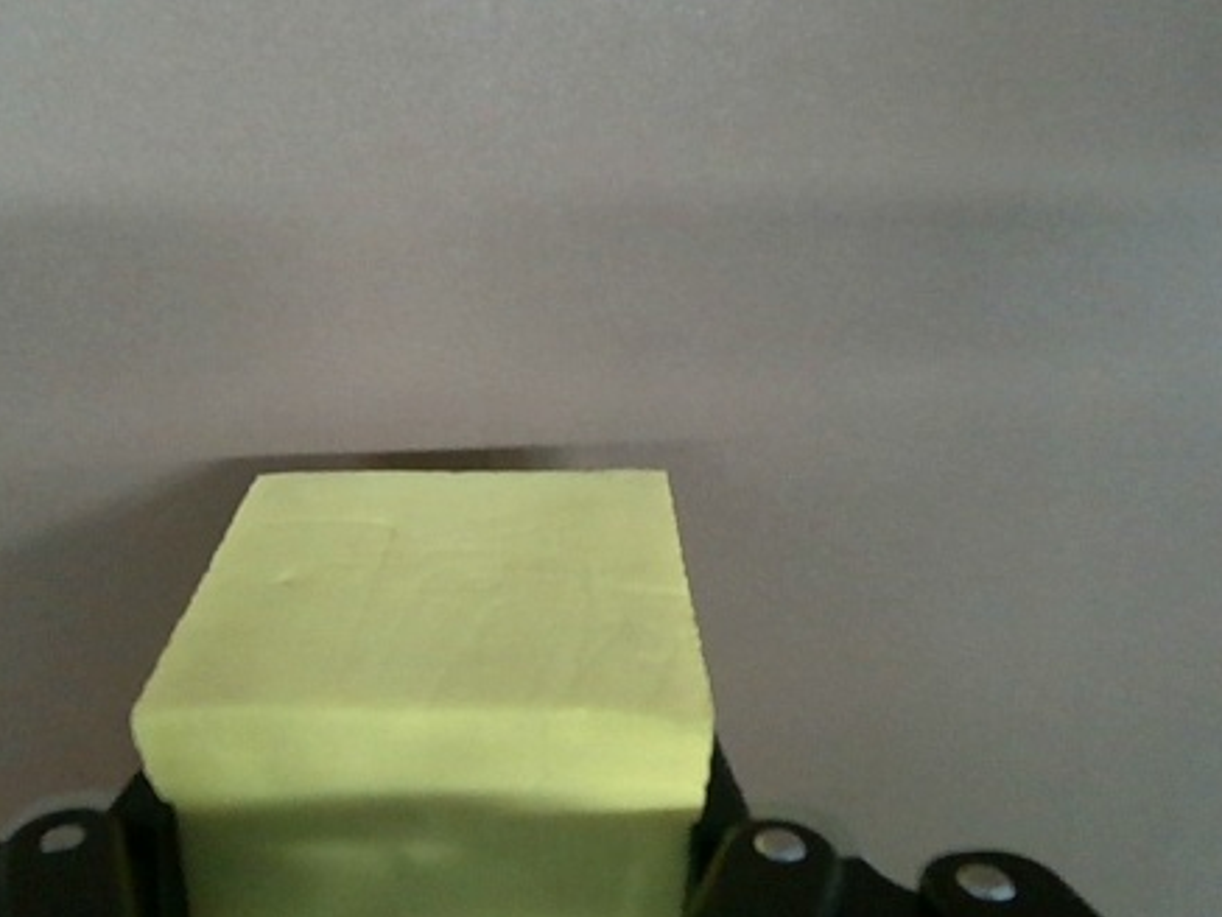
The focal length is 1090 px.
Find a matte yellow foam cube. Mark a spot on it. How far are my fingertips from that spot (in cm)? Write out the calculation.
Where the fingertips would meet: pixel (452, 770), depth ≈ 16.4 cm
Matte yellow foam cube: pixel (420, 719), depth ≈ 11.5 cm
Forward = object depth - fingertip depth = 11.5 - 16.4 = -4.9 cm
Right of the fingertips ≈ 0.0 cm
Down from the fingertips ≈ -2.4 cm
Total distance = √(forward² + right² + down²) = √((-4.9)² + 0.0² + (-2.4)²) = 5.5 cm
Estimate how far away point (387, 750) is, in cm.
11.6
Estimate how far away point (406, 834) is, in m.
0.119
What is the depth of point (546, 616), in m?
0.131
